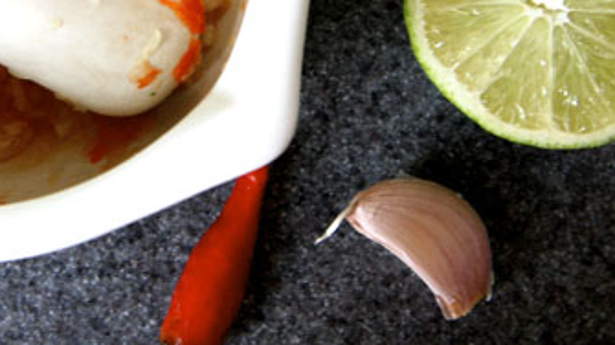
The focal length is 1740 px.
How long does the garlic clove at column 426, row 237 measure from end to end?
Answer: 2.8 centimeters.
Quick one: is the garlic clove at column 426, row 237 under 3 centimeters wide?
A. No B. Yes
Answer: B. Yes
